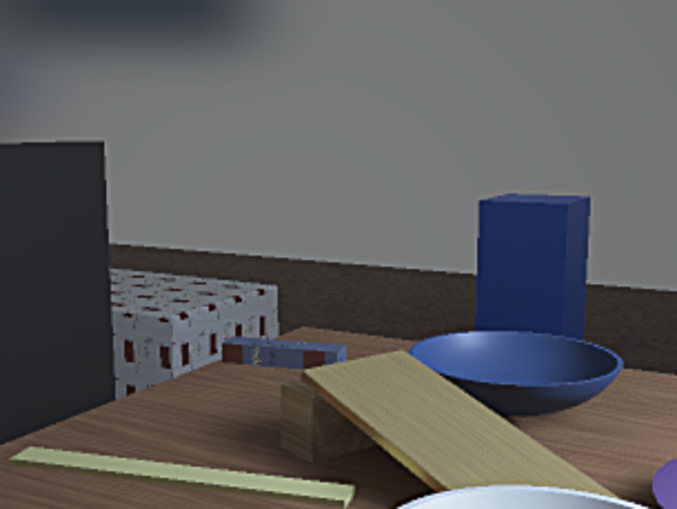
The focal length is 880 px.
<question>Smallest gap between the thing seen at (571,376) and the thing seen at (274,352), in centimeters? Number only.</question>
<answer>7</answer>
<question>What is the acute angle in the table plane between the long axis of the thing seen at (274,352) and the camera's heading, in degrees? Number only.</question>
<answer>74</answer>
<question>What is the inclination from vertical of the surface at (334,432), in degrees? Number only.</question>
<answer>0</answer>
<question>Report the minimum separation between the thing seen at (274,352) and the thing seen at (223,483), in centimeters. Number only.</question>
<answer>22</answer>
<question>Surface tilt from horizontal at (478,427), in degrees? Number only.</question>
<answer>15</answer>
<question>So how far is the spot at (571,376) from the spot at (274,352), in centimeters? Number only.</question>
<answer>23</answer>
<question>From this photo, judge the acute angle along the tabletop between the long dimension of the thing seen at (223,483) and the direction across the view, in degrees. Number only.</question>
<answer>15</answer>
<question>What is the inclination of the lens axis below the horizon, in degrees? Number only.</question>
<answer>9</answer>
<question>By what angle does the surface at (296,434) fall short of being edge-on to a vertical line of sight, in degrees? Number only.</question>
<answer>0</answer>
